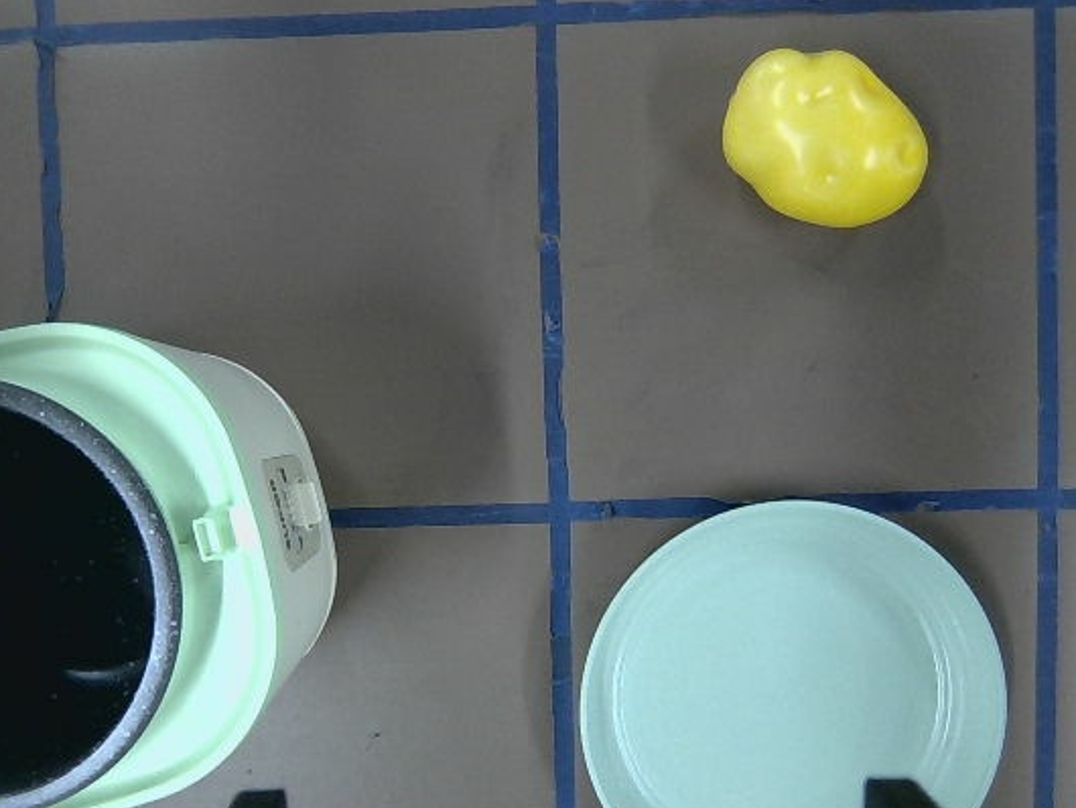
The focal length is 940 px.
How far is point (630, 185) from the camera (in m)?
0.457
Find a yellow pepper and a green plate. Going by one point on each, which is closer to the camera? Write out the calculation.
Yellow pepper: at (817, 132), depth ≈ 40.6 cm
Green plate: at (794, 654), depth ≈ 46.2 cm
Compare the depths: 40.6 < 46.2
Answer: yellow pepper
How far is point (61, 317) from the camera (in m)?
0.465
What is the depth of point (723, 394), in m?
0.462
